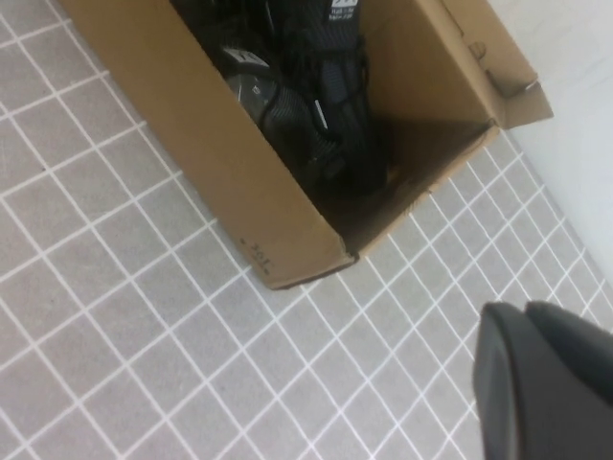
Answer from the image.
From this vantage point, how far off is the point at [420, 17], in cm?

Around 49.1 cm

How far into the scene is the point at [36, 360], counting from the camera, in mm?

Around 388 mm

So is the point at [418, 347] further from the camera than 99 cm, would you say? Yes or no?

No

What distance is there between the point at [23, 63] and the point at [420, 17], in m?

Around 0.318 m

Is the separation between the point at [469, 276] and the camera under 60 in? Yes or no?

Yes

